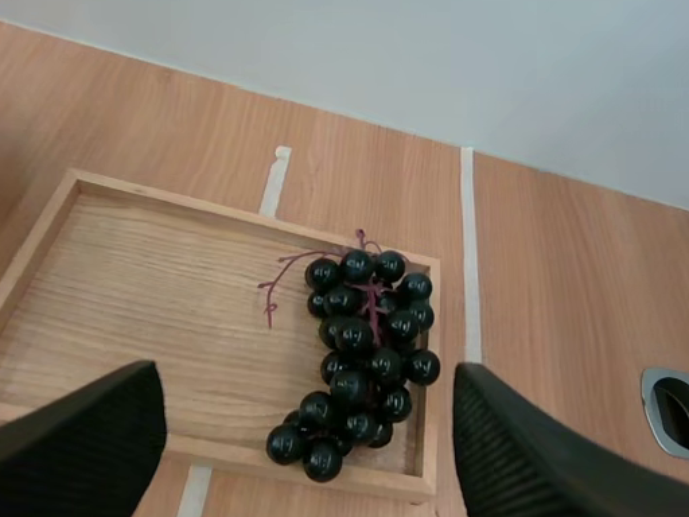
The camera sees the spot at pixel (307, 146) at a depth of 437 millimetres.
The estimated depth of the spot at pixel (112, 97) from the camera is 417 millimetres.
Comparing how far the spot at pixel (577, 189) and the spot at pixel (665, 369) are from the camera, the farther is the spot at pixel (577, 189).
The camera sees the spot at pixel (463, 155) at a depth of 475 millimetres.
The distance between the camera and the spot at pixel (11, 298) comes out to 297 millimetres.
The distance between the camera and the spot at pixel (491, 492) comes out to 88 millimetres.
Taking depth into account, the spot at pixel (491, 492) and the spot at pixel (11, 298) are 297 millimetres apart.
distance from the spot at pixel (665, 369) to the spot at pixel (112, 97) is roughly 485 millimetres
